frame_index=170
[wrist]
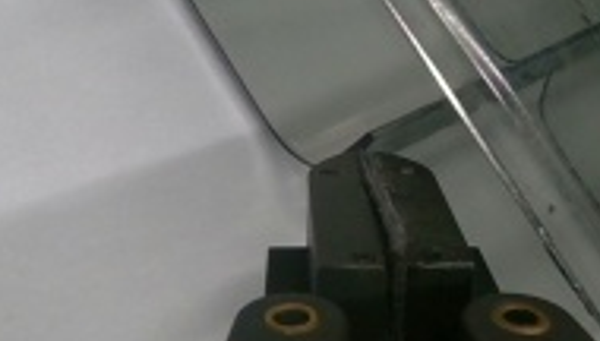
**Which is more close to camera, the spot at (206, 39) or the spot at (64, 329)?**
the spot at (64, 329)

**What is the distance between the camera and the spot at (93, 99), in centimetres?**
12.2 cm

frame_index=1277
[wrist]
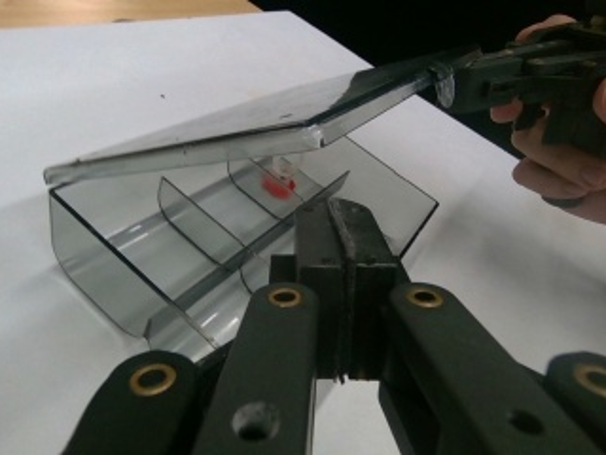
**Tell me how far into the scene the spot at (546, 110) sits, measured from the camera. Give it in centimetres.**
24.9 cm

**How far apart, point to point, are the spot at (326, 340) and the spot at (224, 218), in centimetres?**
18.4 cm

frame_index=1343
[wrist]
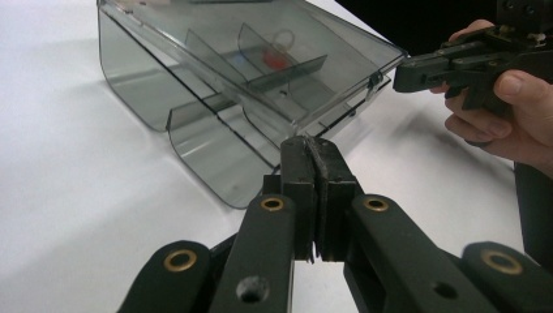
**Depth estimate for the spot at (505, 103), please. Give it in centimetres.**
25.4 cm

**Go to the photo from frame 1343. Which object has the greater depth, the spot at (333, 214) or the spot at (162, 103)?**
the spot at (162, 103)

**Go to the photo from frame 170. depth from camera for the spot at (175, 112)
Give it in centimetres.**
12.7 cm

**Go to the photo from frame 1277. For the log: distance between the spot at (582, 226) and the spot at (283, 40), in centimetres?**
38.8 cm

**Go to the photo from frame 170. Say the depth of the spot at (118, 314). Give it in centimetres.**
10.8 cm

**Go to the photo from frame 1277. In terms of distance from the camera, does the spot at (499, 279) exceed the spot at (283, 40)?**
no

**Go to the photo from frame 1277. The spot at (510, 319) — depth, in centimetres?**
29.2 cm

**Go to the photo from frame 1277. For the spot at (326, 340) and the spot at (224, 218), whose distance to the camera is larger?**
the spot at (224, 218)

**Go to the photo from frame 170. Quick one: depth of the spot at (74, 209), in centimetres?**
11.2 cm

